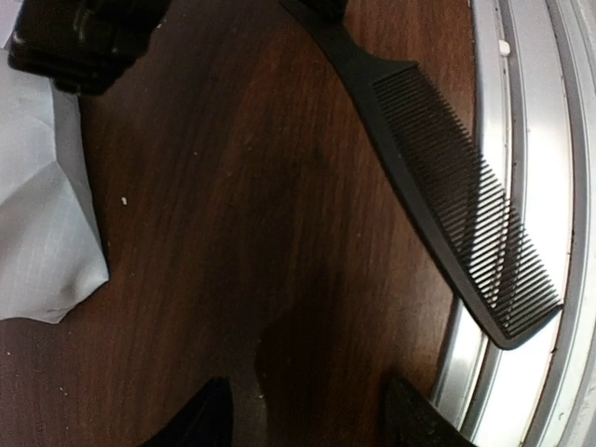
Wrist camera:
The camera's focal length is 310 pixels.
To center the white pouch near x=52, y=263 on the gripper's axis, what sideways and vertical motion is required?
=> left 0.116 meters, up 0.029 meters
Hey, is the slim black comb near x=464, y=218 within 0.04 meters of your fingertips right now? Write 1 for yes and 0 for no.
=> 0
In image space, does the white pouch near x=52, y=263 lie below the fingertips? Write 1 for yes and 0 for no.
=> 0
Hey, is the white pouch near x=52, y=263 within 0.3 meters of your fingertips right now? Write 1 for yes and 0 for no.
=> 1
